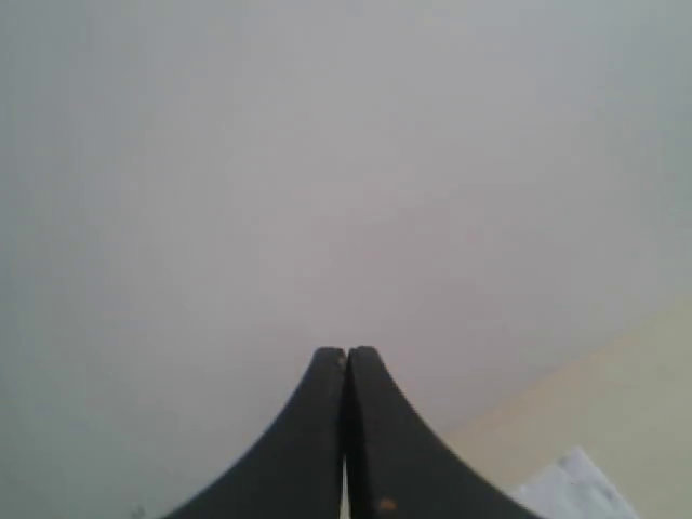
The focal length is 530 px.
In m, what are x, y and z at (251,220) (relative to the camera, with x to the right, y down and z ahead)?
(-0.113, -0.022, 0.649)

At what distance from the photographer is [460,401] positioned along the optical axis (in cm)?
68.5

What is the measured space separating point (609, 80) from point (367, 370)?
61.4cm

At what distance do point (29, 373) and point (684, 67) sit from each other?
87.3 cm

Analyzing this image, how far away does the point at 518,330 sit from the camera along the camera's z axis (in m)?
0.666

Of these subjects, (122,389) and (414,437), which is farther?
(122,389)

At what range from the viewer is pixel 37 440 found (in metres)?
0.714

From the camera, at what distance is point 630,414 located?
0.520 m

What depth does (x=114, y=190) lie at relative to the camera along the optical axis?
64.5 cm

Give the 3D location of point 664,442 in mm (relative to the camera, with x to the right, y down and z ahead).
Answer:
(276, 176, 463)

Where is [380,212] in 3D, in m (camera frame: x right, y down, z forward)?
(0.043, -0.031, 0.643)

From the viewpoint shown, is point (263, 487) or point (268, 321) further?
point (268, 321)

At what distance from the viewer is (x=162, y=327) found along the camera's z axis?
0.679m

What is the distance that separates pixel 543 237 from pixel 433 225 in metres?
0.132

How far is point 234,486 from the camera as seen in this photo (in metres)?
0.067

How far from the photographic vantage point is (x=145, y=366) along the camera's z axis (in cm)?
69.0

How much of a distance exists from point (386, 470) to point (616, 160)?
0.644 m

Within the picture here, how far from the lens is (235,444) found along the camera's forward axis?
2.313 feet

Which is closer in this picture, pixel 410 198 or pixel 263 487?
pixel 263 487

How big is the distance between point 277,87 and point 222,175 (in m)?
0.123

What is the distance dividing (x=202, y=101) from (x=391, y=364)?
1.298 ft
